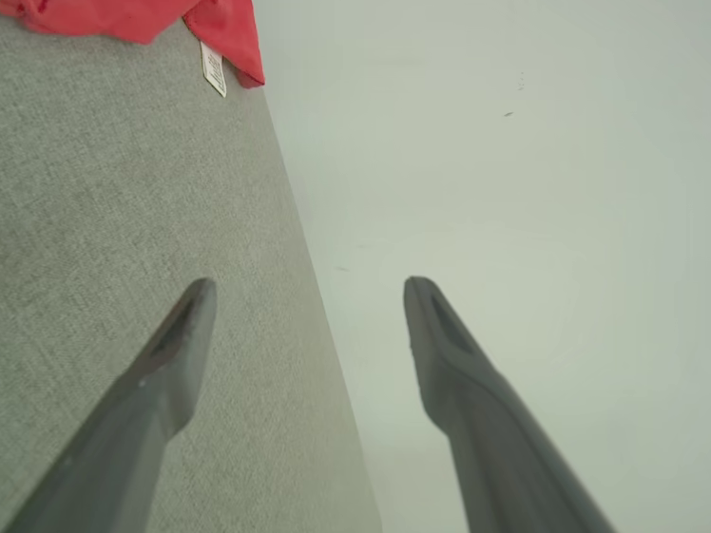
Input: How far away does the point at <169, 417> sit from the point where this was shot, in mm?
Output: 79 mm.
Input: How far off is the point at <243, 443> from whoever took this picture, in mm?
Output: 257 mm.
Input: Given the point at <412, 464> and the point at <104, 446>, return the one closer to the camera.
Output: The point at <104, 446>.
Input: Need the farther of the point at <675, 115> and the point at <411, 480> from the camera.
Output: The point at <411, 480>.
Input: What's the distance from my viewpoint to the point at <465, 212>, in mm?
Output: 653 mm.
